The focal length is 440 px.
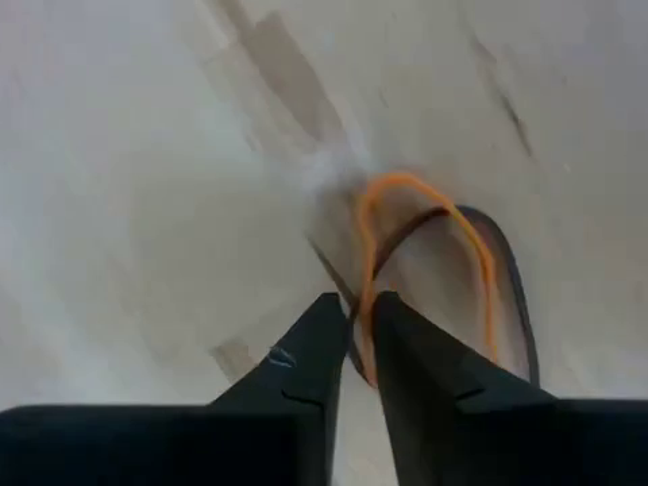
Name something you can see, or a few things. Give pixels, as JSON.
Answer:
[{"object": "orange rubber band", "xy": [424, 231]}]

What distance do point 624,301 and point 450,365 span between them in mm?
63

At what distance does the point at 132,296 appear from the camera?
13.0cm

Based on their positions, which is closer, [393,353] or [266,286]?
[393,353]

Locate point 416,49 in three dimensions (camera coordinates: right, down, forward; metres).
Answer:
(0.021, -0.044, 0.101)

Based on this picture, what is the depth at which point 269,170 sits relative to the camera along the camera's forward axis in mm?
114

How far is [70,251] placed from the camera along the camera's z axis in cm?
13.1

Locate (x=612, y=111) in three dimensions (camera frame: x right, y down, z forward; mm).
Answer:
(63, -29, 96)

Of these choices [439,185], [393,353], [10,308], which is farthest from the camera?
[10,308]

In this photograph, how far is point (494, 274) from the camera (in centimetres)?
10.9

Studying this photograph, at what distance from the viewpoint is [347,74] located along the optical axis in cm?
10.5

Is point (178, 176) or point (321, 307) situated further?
point (178, 176)

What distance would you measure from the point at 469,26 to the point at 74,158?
0.11 meters

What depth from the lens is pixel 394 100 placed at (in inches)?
4.10

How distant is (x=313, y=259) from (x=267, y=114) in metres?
0.04

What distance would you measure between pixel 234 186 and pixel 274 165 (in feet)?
0.04

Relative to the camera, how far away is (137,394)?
13.9cm

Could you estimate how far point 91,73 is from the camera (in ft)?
0.38
